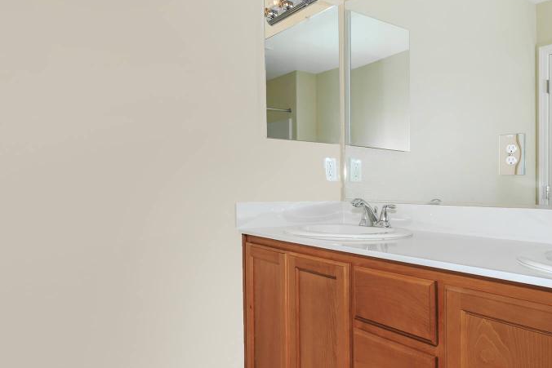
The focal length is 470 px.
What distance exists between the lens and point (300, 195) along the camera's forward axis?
212cm

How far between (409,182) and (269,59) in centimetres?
79

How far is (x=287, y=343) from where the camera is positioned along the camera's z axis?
5.41ft

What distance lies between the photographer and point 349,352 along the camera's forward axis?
1.35 m

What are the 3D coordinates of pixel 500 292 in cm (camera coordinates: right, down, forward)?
(47, 23, 93)

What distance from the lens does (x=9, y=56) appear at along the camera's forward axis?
1562 mm

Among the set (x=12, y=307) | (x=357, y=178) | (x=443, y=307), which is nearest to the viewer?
(x=443, y=307)

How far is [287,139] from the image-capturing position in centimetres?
208

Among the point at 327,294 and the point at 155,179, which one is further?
the point at 155,179

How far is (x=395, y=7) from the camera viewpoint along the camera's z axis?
2.00 meters

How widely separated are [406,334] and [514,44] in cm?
97

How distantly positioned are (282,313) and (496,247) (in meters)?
0.77

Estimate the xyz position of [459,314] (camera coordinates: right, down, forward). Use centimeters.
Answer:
(41, 29, 101)

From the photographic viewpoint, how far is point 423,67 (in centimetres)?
185

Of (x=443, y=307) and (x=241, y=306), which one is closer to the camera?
(x=443, y=307)

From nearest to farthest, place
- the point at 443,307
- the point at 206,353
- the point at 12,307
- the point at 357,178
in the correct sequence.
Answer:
1. the point at 443,307
2. the point at 12,307
3. the point at 206,353
4. the point at 357,178

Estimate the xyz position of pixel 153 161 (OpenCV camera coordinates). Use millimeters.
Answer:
(-424, -81, 1778)

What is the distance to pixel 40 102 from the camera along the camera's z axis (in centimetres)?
160

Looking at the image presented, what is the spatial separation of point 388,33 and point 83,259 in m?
1.50

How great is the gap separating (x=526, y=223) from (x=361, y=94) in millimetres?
1022

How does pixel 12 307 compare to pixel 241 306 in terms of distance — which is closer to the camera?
pixel 12 307

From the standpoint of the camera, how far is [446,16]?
1.74 m
